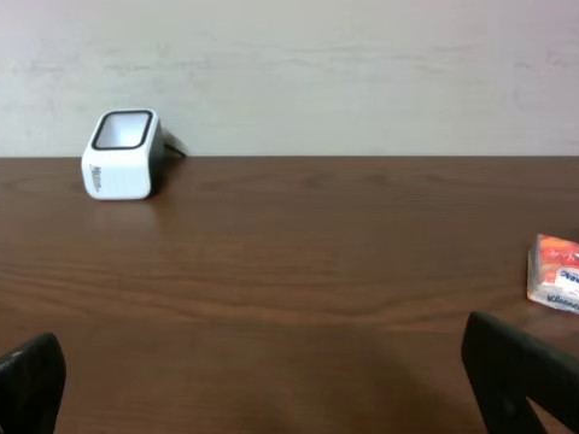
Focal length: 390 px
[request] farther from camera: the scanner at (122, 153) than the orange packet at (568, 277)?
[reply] Yes
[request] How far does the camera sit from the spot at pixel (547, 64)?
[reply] Approx. 54.1 centimeters
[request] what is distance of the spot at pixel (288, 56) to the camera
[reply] Approx. 54.1 centimeters
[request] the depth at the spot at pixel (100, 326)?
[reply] Approx. 31.4 centimeters
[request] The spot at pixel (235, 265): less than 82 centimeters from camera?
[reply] Yes
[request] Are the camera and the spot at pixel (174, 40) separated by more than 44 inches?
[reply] No
